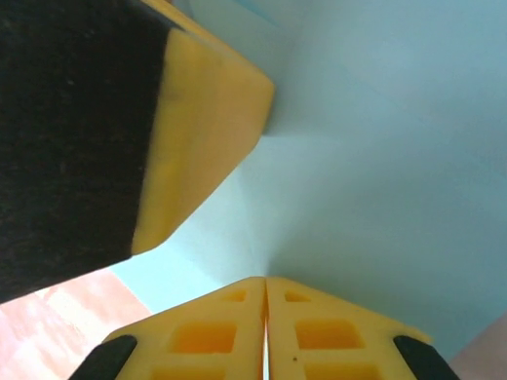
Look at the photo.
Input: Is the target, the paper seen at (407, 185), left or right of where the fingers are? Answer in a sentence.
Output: In the photo, the paper seen at (407, 185) is found to the right of the gripper.
